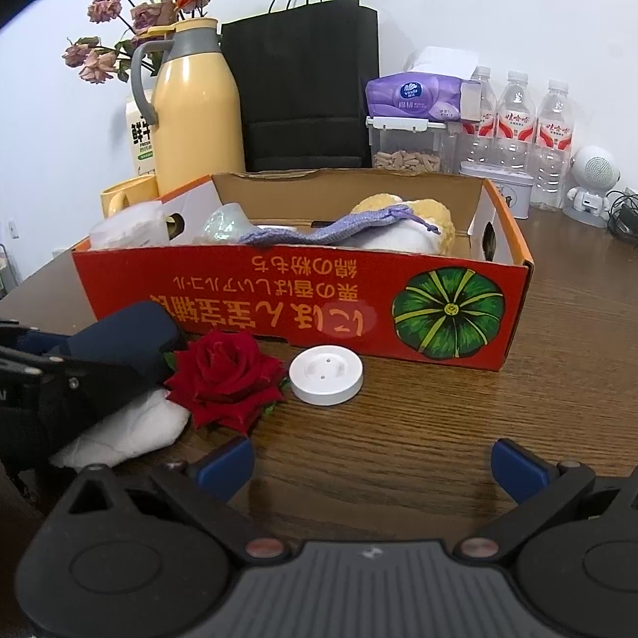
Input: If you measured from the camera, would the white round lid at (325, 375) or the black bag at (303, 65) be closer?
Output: The white round lid.
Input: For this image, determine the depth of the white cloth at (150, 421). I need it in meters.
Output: 0.160 meters.
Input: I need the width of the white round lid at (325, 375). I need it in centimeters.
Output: 4.0 centimeters.
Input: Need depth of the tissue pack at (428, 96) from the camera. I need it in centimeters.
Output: 38.0 centimeters.
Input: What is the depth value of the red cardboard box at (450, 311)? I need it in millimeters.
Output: 189 millimeters.
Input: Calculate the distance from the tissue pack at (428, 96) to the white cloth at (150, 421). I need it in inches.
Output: 18.3 inches.
